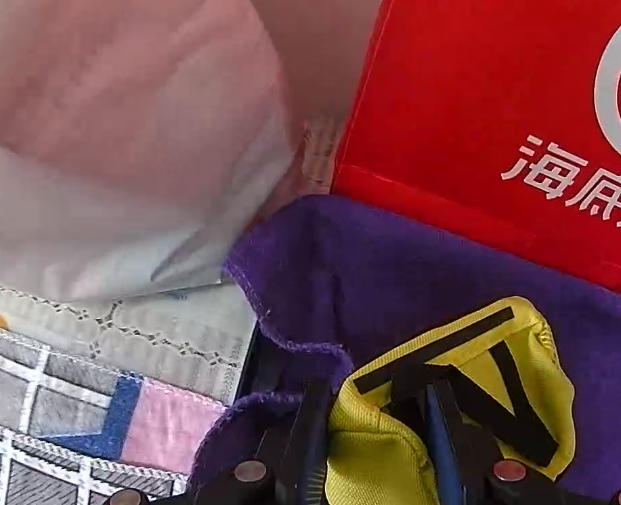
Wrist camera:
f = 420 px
Input: Along the viewing direction, how far away is the surface at 361,247?
Output: The surface at 361,247 sits about 185 millimeters away.
Input: depth of the surface at 77,484
Output: 135 millimeters.
Input: Compare the depth of the surface at 181,158 and the surface at 42,113; which is closer to the camera?
Output: The closer one is the surface at 42,113.
Input: Range to the surface at 109,367?
Output: 164 millimeters from the camera.
Input: Which one is more in the foreground, the surface at 383,66 or the surface at 516,257?
Output: Should be the surface at 383,66.
Input: Tell me how far it is between the surface at 516,257 and the surface at 77,484.
Output: That's roughly 229 millimeters.
Input: Measure how far the surface at 181,158 and the surface at 383,66 are from each other.
Output: approx 76 millimeters
